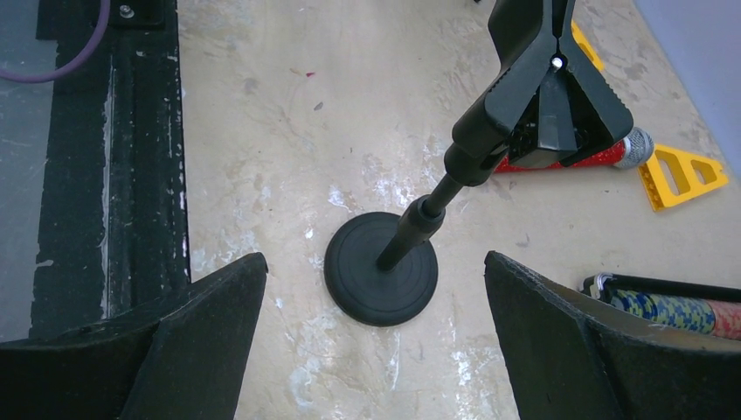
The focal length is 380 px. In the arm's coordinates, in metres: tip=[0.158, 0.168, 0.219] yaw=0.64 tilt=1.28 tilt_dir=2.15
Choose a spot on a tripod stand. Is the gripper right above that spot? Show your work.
Tripod stand: pixel (549, 115)
Where the gripper would land: (328, 348)
Gap right in the image ≈ 0.044 m
Gap up in the image ≈ 0.038 m
Image right, in the arm's axes = (cos(yaw), sin(yaw)) = (cos(0.64), sin(0.64)) = (0.802, 0.597)
Image up, in the arm's axes = (-sin(yaw), cos(yaw)) = (-0.597, 0.802)
Move = gap right × image right + gap up × image up = 0.044 × (0.802, 0.597) + 0.038 × (-0.597, 0.802) = (0.013, 0.057) m
Target = tip + move = (0.158, 0.168) + (0.013, 0.057) = (0.171, 0.225) m
Distance to move = √(0.013² + 0.057²) = 0.058 m
Lined up (within 0.02 m)? 0.058 ≥ 0.02, so no
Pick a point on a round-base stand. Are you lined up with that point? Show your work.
Round-base stand: pixel (379, 297)
Where the gripper would land: (328, 348)
Gap right in the image ≈ 0.042 m
Gap up in the image ≈ 0.043 m
Image right, in the arm's axes = (cos(yaw), sin(yaw)) = (cos(0.64), sin(0.64)) = (0.802, 0.597)
Image up, in the arm's axes = (-sin(yaw), cos(yaw)) = (-0.597, 0.802)
Move = gap right × image right + gap up × image up = 0.042 × (0.802, 0.597) + 0.043 × (-0.597, 0.802) = (0.008, 0.060) m
Target = tip + move = (0.158, 0.168) + (0.008, 0.060) = (0.166, 0.228) m
Distance to move = √(0.008² + 0.060²) = 0.061 m
Lined up (within 0.02 m)? 0.061 ≥ 0.02, so no
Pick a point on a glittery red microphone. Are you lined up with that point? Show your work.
Glittery red microphone: pixel (631, 150)
Where the gripper would land: (328, 348)
Gap right in the image ≈ 0.338 m
Gap up in the image ≈ 0.221 m
Image right, in the arm's axes = (cos(yaw), sin(yaw)) = (cos(0.64), sin(0.64)) = (0.802, 0.597)
Image up, in the arm's axes = (-sin(yaw), cos(yaw)) = (-0.597, 0.802)
Move = gap right × image right + gap up × image up = 0.338 × (0.802, 0.597) + 0.221 × (-0.597, 0.802) = (0.139, 0.379) m
Target = tip + move = (0.158, 0.168) + (0.139, 0.379) = (0.297, 0.547) m
Distance to move = √(0.139² + 0.379²) = 0.404 m
Lined up (within 0.02 m)? 0.404 ≥ 0.02, so no
